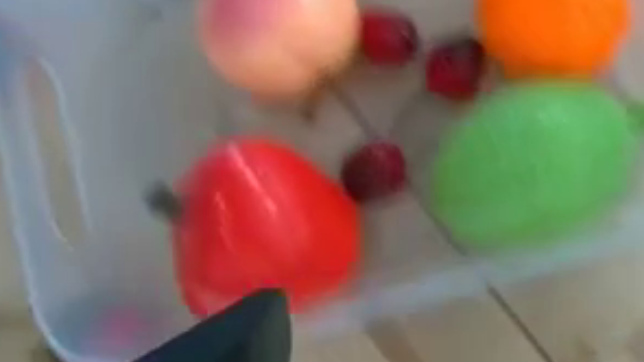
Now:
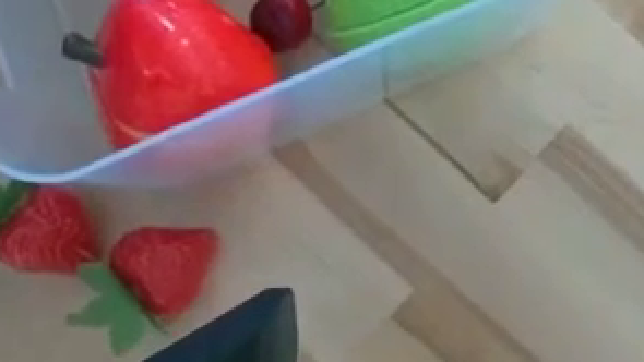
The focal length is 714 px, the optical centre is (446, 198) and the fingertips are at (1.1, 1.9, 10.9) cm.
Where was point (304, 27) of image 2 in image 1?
[397, 180]
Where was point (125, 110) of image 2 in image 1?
[202, 271]
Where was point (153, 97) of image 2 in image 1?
[231, 263]
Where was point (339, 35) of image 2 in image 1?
[433, 207]
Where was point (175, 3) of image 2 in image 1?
[264, 163]
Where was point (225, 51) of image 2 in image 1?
[310, 216]
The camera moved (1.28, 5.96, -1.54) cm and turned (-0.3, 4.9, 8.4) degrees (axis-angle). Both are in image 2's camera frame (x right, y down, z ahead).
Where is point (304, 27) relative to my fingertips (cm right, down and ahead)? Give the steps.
In image 1: (397, 180)
Lens distortion: small
With the camera's turn undone = (397, 180) rotated by (0.3, -4.9, -8.4) degrees = (333, 188)
Disparity in y = 188 - 27 = 161 px
Pixels from centre = 188 - 198 = -10 px
Depth = (focal length · move down - pixels from centre · move ahead) / disparity = (714 · 5.96 - (-10) · (-1.54)) / 161 = (4255.44 - 15.4) / 161 = 4240.04 / 161 = 26.3 cm
Right of the camera = (x - centre x) · depth / focal length = (304 - 446) · 26.3 / 714 = -5.2 cm
Down from the camera = (y - centre y) · depth / focal length = (27 - 198) · 26.3 / 714 = -6.3 cm
Offset = (right, down, depth) - fingertips = (-5.2, -6.3, 26.3) - (1.1, 1.9, 10.9) = (-6.3, -8.2, 15.4) cm
If I closed now, would that point be between the fingertips? no
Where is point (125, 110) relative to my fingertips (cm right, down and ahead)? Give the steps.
In image 1: (202, 271)
Lens distortion: small
With the camera's turn undone = (202, 271) rotated by (0.3, -4.9, -8.4) degrees = (146, 310)
Disparity in y = 310 - 110 = 200 px
Pixels from centre = 310 - 198 = 112 px
Depth = (focal length · move down - pixels from centre · move ahead) / disparity = (714 · 5.96 - 112 · (-1.54)) / 200 = (4255.44 - (-172.48)) / 200 = 4427.92 / 200 = 22.1 cm
Right of the camera = (x - centre x) · depth / focal length = (125 - 446) · 22.1 / 714 = -9.9 cm
Down from the camera = (y - centre y) · depth / focal length = (110 - 198) · 22.1 / 714 = -2.7 cm
Offset = (right, down, depth) - fingertips = (-9.9, -2.7, 22.1) - (1.1, 1.9, 10.9) = (-11.0, -4.6, 11.2) cm
If I closed now, would that point be between the fingertips? no
